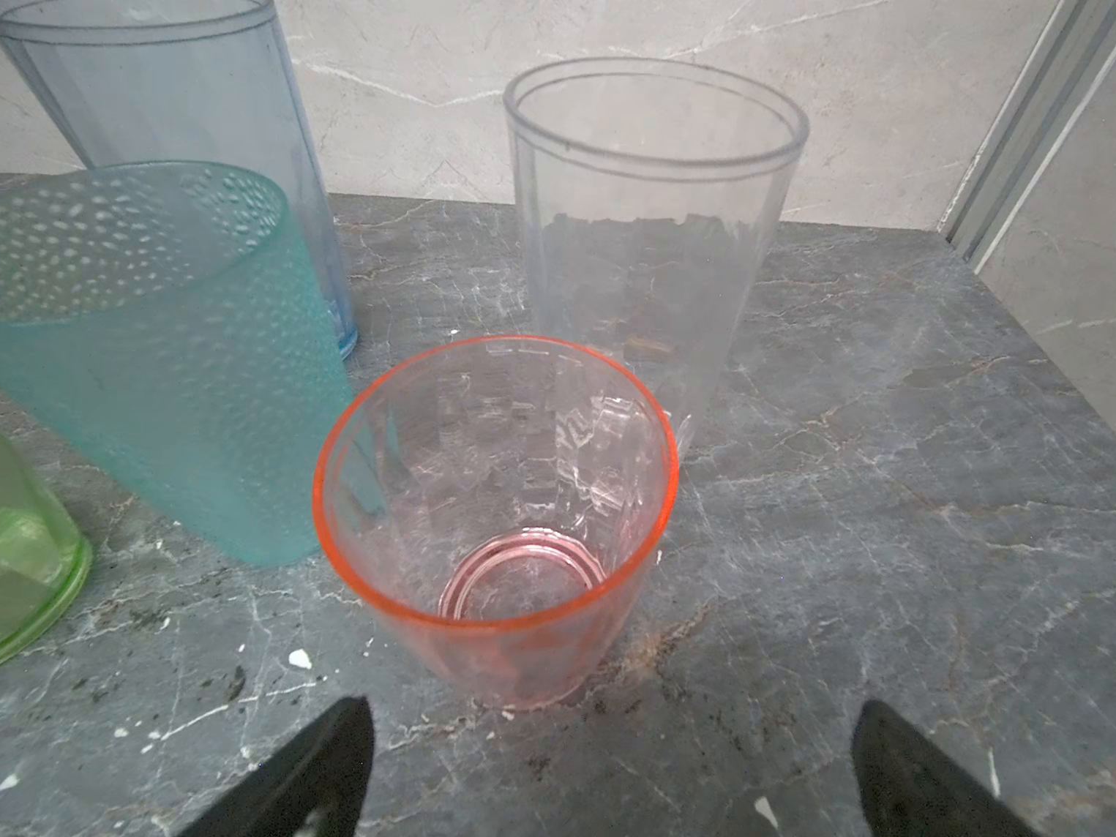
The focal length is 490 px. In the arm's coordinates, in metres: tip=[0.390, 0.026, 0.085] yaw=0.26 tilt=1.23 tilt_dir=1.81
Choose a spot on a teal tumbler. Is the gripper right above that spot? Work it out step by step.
Teal tumbler: at (134, 306)
Spot straight below the gripper: (590, 801)
Offset right in the picture ≈ -0.104 m
Offset up in the picture ≈ 0.065 m
Picture right, in the arm's axes = (cos(yaw), sin(yaw)) = (cos(0.26), sin(0.26)) = (0.966, 0.257)
Picture up, in the arm's axes = (-sin(yaw), cos(yaw)) = (-0.257, 0.966)
Move = offset right * picture right + offset up * picture up = -0.104 * (0.966, 0.257) + 0.065 * (-0.257, 0.966) = (-0.117, 0.036) m
Goal = tip + move = (0.390, 0.026) + (-0.117, 0.036) = (0.273, 0.062) m
Distance to move = sqrt((-0.117)^2 + 0.036^2) = 0.122 m
Lined up (within 0.02 m)? 0.122 >= 0.02, so no
